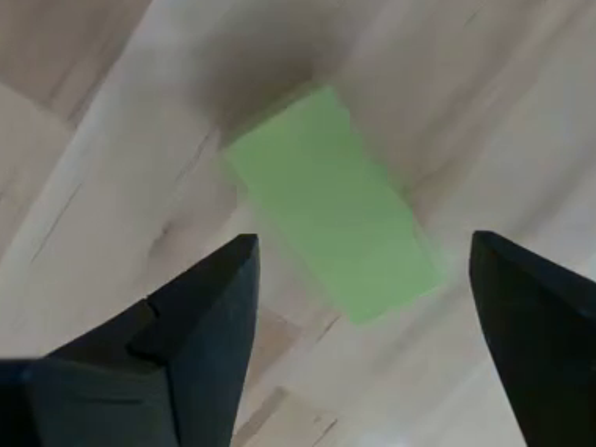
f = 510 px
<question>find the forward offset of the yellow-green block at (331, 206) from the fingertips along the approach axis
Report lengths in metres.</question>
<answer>Approximately 0.016 metres.</answer>
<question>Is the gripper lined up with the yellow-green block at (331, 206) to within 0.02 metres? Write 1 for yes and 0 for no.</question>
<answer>1</answer>
